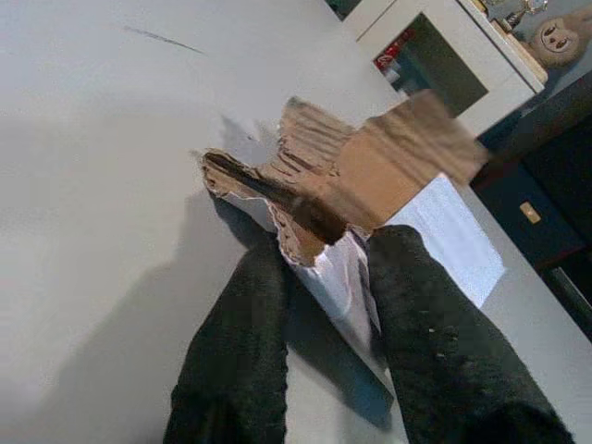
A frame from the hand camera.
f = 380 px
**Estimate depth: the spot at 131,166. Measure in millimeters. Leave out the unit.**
103

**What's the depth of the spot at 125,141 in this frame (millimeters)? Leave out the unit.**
107

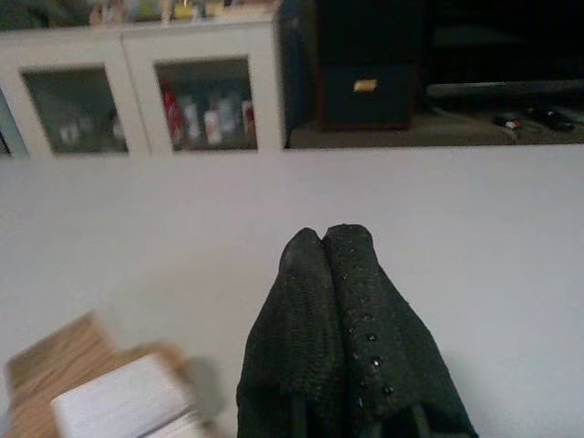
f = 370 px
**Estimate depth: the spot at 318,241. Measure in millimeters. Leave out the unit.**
91

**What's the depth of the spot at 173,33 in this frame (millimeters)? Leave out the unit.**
852

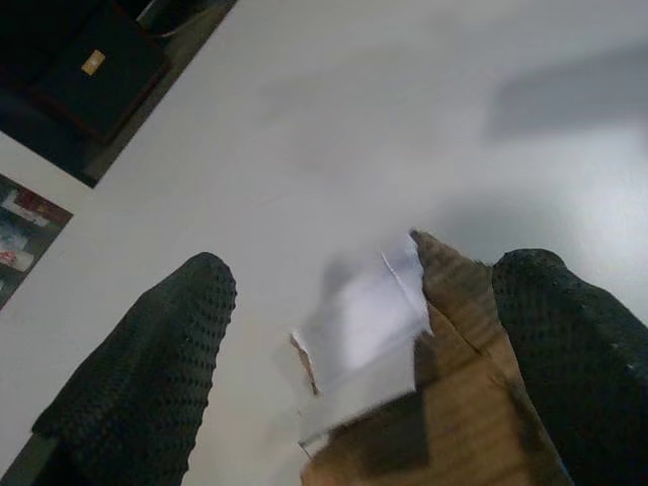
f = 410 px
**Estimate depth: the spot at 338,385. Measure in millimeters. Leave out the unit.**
173

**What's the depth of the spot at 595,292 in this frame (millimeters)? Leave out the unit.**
74

